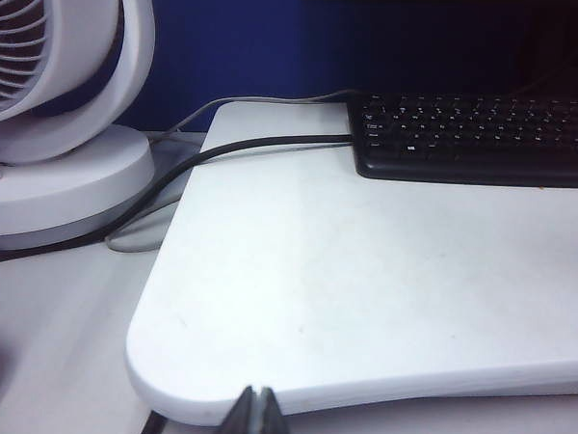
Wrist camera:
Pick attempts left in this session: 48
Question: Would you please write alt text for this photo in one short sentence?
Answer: A black keyboard rests on a white surface with a white fan to the left and a dark blue background.

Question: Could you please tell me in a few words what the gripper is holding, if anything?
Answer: Nothing visible

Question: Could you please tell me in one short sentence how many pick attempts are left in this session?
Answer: There are 48 pick attempts left in this session.

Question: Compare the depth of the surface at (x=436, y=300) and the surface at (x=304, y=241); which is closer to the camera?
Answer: the surface at (x=436, y=300)

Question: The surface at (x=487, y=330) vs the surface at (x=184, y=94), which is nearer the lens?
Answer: the surface at (x=487, y=330)

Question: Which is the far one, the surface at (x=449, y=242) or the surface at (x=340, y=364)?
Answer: the surface at (x=449, y=242)

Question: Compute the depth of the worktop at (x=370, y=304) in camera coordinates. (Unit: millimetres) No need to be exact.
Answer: 251 millimetres

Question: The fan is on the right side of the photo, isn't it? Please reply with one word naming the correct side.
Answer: Left

